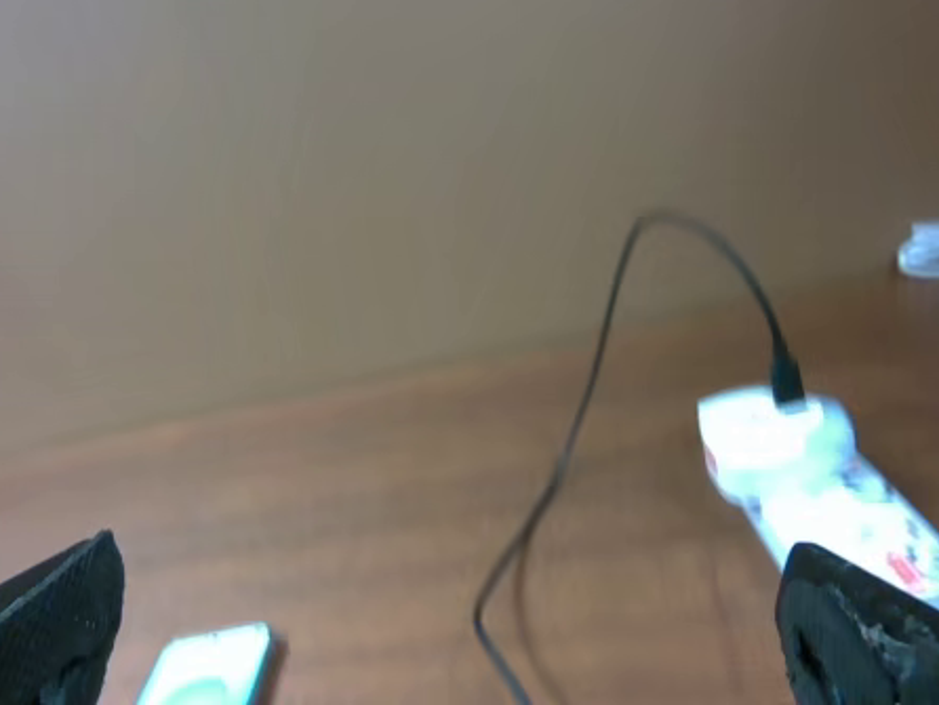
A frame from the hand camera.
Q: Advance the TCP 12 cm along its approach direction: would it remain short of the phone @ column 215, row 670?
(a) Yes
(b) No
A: a
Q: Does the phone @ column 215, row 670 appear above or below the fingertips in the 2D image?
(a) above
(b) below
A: b
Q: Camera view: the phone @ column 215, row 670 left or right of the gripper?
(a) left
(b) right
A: a
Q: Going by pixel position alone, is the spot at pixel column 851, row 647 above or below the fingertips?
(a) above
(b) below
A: b
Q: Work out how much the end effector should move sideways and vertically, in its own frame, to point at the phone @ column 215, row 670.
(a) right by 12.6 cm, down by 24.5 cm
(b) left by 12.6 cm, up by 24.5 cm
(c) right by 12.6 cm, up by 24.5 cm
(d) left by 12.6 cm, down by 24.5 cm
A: d
